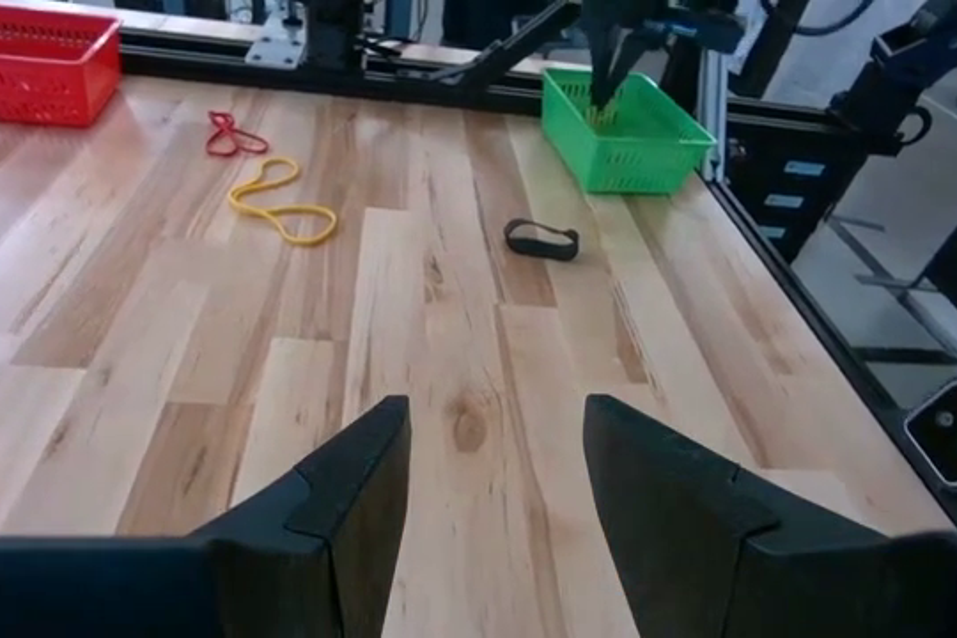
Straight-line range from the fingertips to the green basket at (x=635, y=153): 16.4 inches.
